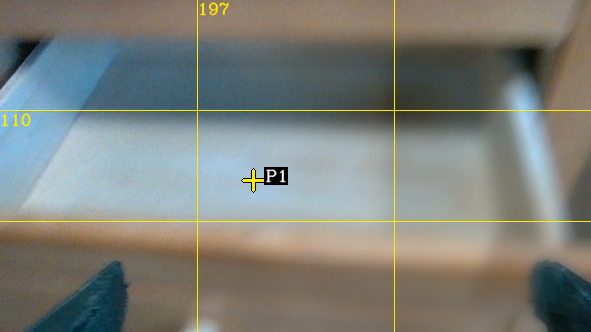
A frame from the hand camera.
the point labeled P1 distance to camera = 0.395 meters
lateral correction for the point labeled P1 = Left
